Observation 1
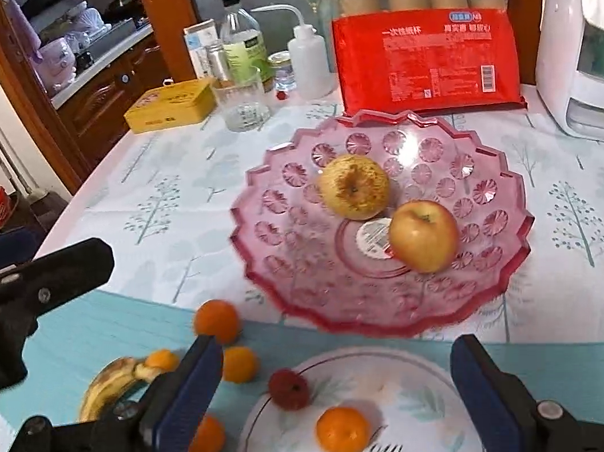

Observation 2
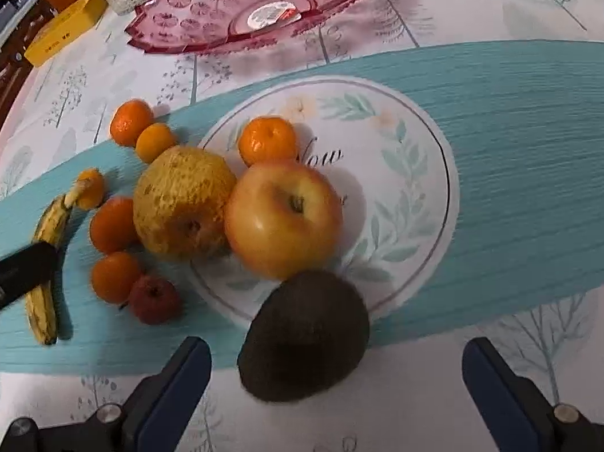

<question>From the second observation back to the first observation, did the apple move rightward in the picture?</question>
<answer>Yes</answer>
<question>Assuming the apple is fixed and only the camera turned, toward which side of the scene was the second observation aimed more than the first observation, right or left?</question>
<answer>Right</answer>
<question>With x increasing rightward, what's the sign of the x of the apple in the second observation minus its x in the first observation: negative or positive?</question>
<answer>Negative</answer>
